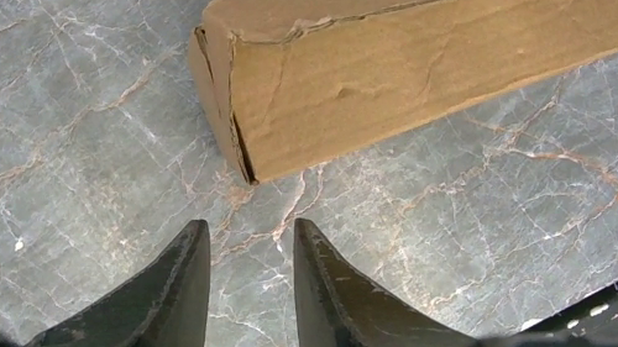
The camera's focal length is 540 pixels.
Please estimate the fingertips' distance from the box at column 385, row 37.
7.1 centimetres

